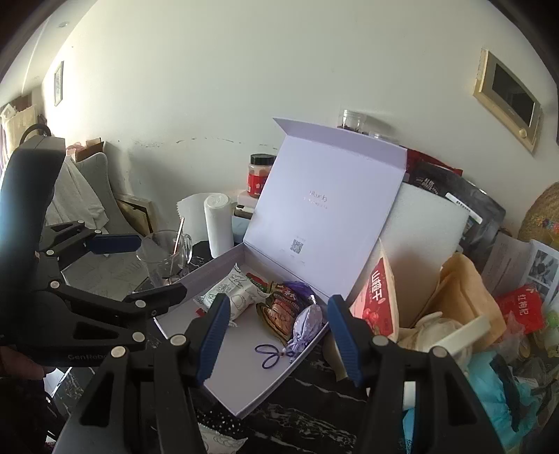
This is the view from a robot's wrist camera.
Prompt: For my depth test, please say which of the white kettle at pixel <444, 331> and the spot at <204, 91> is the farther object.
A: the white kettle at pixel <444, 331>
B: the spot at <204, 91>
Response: B

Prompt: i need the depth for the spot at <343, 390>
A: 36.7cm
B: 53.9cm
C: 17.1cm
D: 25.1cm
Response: D

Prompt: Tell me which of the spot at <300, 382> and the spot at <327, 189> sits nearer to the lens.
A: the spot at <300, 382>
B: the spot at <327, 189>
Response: A

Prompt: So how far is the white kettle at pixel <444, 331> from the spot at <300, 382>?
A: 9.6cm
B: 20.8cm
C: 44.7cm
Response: B

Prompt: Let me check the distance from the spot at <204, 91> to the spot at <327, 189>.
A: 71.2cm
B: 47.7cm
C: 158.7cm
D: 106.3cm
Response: B

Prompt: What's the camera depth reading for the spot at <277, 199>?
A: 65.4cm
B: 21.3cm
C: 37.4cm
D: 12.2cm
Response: C

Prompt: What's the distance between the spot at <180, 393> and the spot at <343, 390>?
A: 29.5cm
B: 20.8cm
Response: A

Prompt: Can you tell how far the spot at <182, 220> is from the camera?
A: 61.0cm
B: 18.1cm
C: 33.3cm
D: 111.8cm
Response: C

